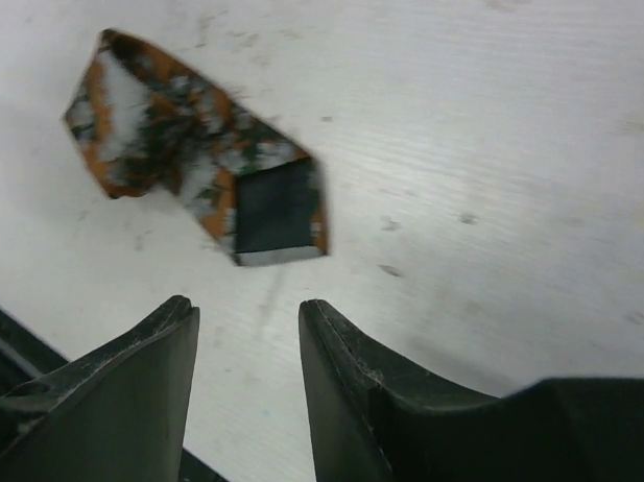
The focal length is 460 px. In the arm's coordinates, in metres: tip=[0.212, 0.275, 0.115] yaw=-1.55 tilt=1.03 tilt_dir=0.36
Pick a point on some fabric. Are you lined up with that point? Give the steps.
Fabric: pixel (162, 129)
Spot straight below the gripper: (347, 295)
Gap right in the picture ≈ -0.092 m
Gap up in the picture ≈ 0.093 m
Picture right, in the arm's axes = (cos(yaw), sin(yaw)) = (cos(-1.55), sin(-1.55)) = (0.021, -1.000)
Picture up, in the arm's axes = (-sin(yaw), cos(yaw)) = (1.000, 0.021)
Move = gap right · picture right + gap up · picture up = -0.092 · (0.021, -1.000) + 0.093 · (1.000, 0.021) = (0.091, 0.094) m
New position = tip + move = (0.212, 0.275) + (0.091, 0.094) = (0.303, 0.369) m
Length of the move = √(0.091² + 0.094²) = 0.131 m
Lined up (within 0.02 m)? 0.131 ≥ 0.02, so no
